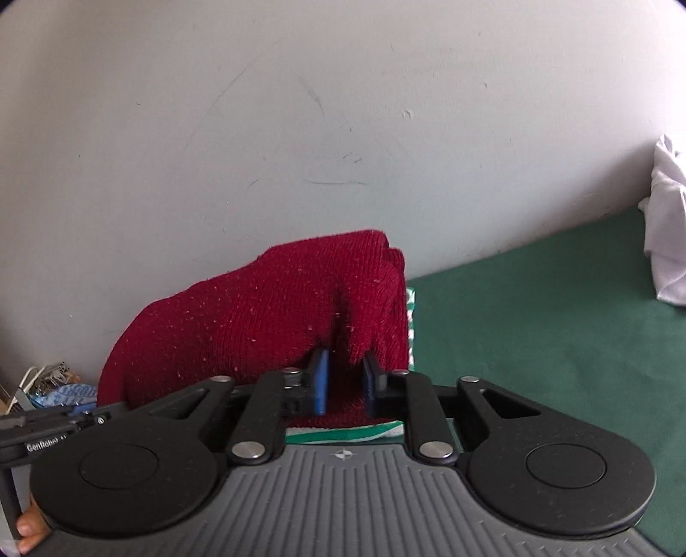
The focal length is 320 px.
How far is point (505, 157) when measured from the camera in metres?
0.279

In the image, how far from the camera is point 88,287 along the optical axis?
439mm

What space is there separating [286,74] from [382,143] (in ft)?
0.385

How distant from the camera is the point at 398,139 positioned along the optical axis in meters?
0.286

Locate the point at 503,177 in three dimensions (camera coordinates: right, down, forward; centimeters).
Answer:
(16.3, -10.5, 29.0)

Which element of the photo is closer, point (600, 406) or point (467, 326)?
point (600, 406)

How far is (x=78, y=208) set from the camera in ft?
1.178

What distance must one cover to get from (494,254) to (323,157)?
214 millimetres

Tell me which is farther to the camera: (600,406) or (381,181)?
(381,181)

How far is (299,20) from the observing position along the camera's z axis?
22.8 cm

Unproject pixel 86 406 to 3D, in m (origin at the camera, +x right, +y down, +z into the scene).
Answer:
(-0.513, 0.251, 0.448)

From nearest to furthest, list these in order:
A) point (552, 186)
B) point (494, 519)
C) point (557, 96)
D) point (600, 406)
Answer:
1. point (494, 519)
2. point (600, 406)
3. point (557, 96)
4. point (552, 186)

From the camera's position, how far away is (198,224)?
0.356 metres

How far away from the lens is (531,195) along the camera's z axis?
11.59 inches

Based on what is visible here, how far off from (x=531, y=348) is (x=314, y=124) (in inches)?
11.35

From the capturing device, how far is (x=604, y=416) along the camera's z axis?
0.523ft

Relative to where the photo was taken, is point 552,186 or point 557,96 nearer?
point 557,96

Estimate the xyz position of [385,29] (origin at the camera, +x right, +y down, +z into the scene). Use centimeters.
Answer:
(3.7, -23.0, 22.8)

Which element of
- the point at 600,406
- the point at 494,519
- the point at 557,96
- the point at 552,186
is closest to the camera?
the point at 494,519

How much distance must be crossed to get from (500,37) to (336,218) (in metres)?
0.260

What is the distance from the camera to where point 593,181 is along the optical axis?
271 mm

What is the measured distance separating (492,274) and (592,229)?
0.163 metres

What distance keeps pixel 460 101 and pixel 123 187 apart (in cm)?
41.1
